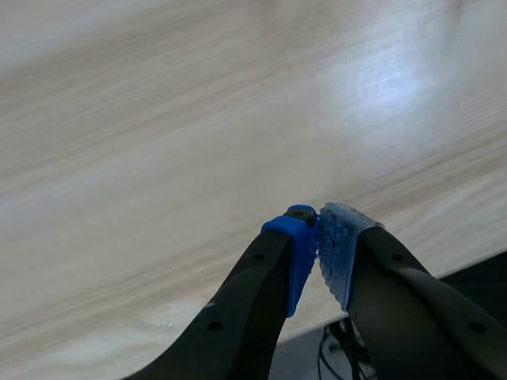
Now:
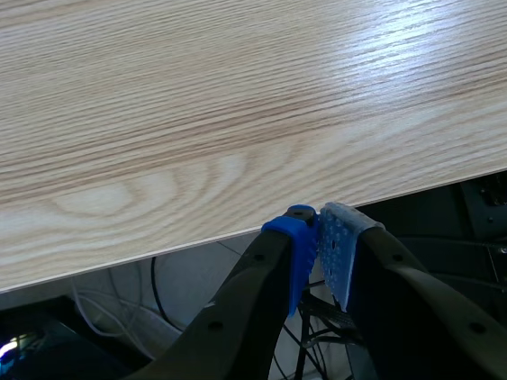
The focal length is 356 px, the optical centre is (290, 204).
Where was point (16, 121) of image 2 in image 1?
[100, 250]
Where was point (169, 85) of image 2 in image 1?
[228, 201]
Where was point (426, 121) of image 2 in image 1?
[463, 199]
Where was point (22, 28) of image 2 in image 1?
[97, 169]
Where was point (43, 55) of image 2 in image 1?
[116, 189]
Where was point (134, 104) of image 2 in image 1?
[199, 221]
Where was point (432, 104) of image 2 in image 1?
[466, 184]
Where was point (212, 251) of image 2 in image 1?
hidden
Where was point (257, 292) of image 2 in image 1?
on the gripper
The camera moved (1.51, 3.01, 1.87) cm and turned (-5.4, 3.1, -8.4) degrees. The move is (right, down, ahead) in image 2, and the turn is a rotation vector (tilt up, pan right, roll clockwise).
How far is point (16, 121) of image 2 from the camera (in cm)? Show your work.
In image 1: (100, 250)
Lens distortion: small
With the camera's turn undone = (100, 250) rotated by (5.4, -3.1, 8.4) degrees = (73, 187)
Shift in y = 187 - 121 = 66 px
Pixels from centre = 187 - 204 = -17 px
Depth = (focal length * move down - pixels from centre * move ahead) / shift = (356 * 3.01 - (-17) * 1.87) / 66 = (1071.56 - (-31.79)) / 66 = 1103.35 / 66 = 16.7 cm
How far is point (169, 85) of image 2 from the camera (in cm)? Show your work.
In image 1: (228, 201)
Lens distortion: small
With the camera's turn undone = (228, 201) rotated by (5.4, -3.1, 8.4) degrees = (211, 157)
Shift in y = 157 - 85 = 72 px
Pixels from centre = 157 - 204 = -47 px
Depth = (focal length * move down - pixels from centre * move ahead) / shift = (356 * 3.01 - (-47) * 1.87) / 72 = (1071.56 - (-87.89)) / 72 = 1159.45 / 72 = 16.1 cm
